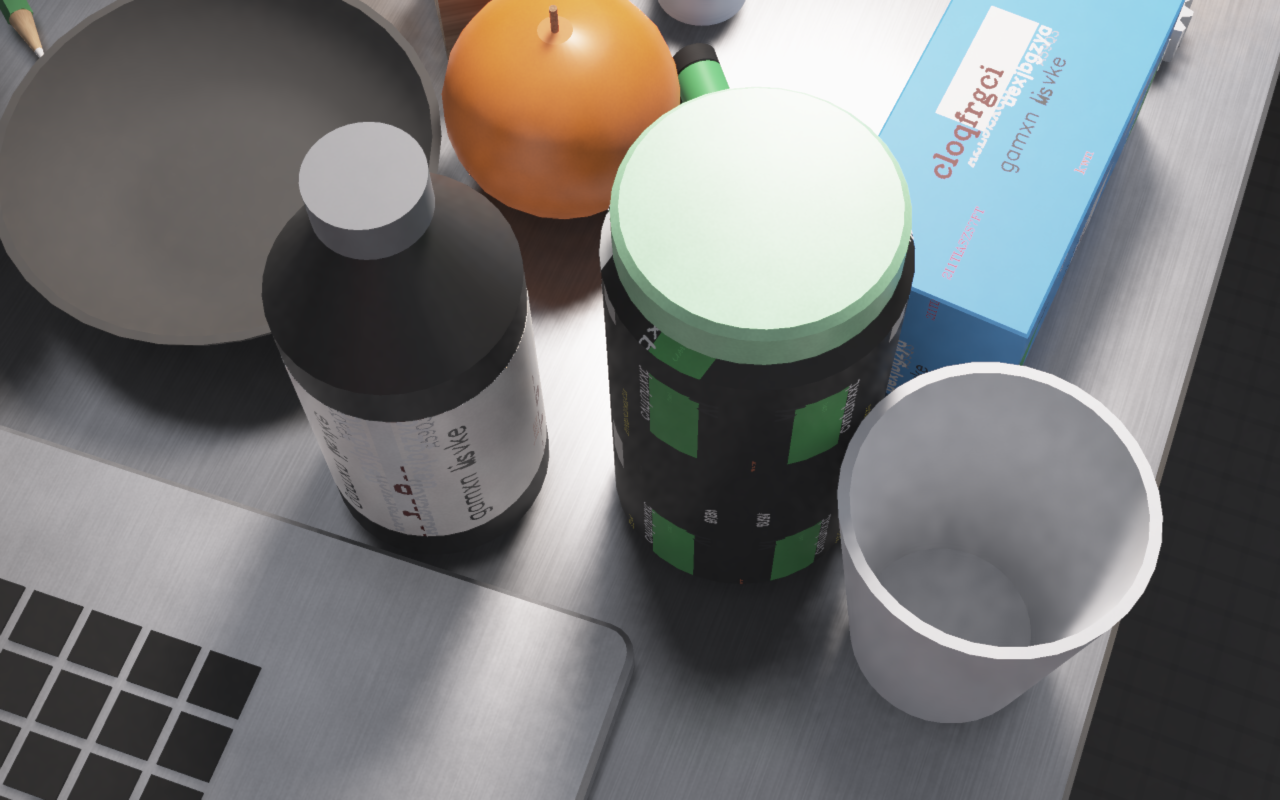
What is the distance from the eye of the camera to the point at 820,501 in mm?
466

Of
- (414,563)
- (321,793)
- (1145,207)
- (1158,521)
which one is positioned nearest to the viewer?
(1158,521)

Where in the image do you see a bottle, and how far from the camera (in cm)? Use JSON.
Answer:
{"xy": [409, 343], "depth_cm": 41.8}

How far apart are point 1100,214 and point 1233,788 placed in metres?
0.873

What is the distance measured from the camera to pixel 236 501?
1.733 ft

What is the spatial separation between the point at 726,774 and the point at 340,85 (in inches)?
10.49

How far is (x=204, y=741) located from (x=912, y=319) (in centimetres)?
23.4

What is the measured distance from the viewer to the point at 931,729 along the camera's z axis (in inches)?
19.40

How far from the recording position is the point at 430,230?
16.19 inches

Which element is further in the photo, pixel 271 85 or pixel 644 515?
pixel 271 85

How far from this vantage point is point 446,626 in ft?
1.629

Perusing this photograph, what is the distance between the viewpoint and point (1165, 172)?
0.577m

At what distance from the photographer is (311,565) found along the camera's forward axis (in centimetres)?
50.6

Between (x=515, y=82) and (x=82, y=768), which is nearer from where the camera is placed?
(x=82, y=768)

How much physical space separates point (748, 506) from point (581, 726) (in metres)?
0.083

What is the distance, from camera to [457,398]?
0.436 m

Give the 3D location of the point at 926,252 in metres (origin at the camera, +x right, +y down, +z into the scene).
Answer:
(0.081, -0.042, 0.488)

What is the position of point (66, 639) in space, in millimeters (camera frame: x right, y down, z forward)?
(-166, 69, 496)

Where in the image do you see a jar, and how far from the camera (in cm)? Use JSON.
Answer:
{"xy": [749, 323], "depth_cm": 38.0}
